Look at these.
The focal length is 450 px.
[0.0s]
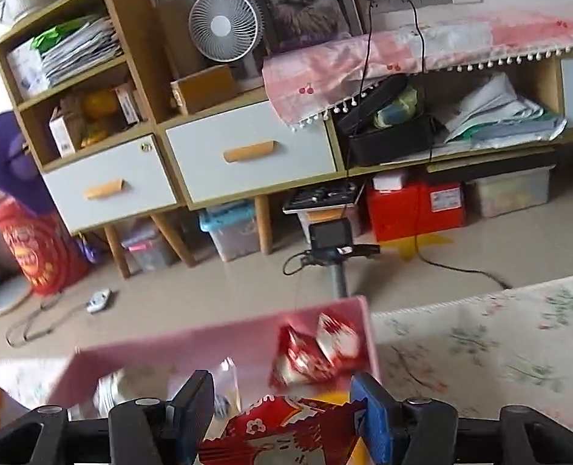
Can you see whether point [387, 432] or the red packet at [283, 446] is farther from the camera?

The red packet at [283, 446].

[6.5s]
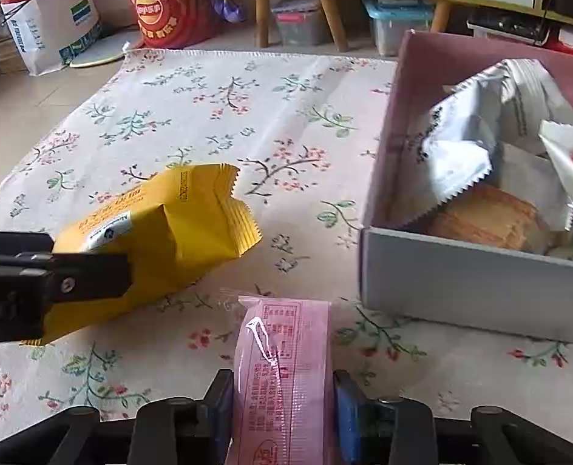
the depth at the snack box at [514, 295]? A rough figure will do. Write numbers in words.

One hundred forty-seven millimetres.

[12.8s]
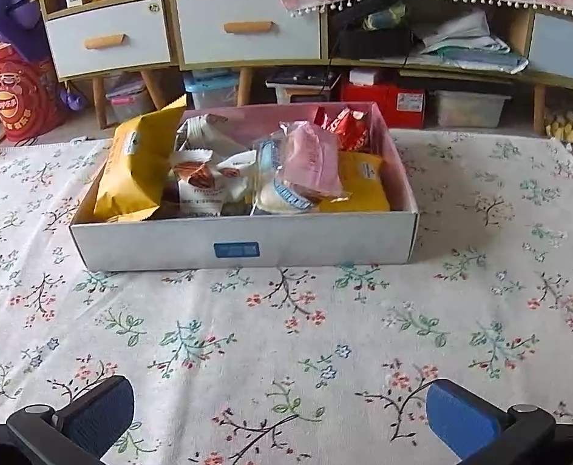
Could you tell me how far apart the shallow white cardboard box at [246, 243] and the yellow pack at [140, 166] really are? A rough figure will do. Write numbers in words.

Ninety-nine millimetres.

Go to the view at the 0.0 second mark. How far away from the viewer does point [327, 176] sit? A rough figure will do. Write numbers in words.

One thousand thirty-one millimetres.

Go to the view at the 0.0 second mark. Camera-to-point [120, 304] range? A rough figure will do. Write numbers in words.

One thousand one hundred sixty-eight millimetres.

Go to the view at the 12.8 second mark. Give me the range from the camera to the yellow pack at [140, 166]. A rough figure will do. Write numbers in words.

Three hundred nineteen millimetres.

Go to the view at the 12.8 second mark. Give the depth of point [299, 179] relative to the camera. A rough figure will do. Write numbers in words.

Three hundred one millimetres.

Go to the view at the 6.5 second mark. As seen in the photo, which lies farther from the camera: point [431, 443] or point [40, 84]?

Point [40, 84].

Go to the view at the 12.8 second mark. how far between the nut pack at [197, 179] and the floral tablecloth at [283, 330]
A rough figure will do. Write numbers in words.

One hundred twenty-three millimetres.

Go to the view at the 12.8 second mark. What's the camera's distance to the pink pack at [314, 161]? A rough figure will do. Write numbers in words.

Three hundred four millimetres.

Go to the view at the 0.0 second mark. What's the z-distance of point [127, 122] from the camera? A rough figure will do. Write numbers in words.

One thousand one hundred seventy-two millimetres.

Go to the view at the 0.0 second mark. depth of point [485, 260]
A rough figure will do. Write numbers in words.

Nine hundred eight millimetres.

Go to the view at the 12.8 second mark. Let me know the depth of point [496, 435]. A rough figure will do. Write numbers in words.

Eighty-five millimetres.

